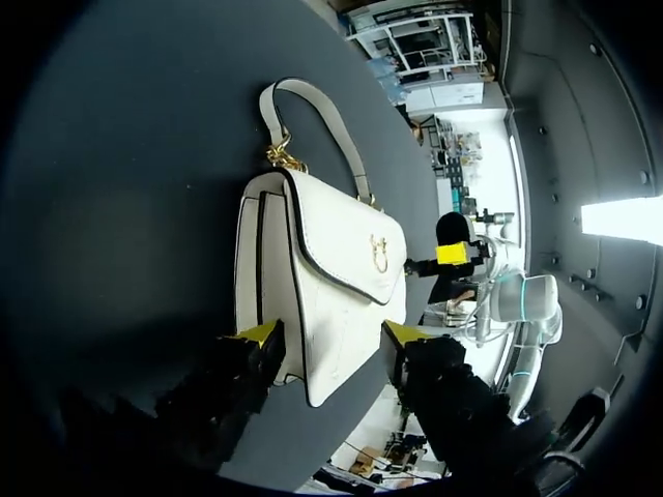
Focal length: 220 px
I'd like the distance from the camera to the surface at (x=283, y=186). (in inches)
Approx. 4 inches.

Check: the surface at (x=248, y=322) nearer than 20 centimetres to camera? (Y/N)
Y.

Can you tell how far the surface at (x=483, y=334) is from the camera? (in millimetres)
Approx. 1644 millimetres.

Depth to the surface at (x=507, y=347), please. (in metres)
Approx. 3.44 metres.

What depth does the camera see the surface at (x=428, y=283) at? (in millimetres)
Approx. 852 millimetres.

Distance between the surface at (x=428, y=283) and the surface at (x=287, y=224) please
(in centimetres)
Approx. 88 centimetres.

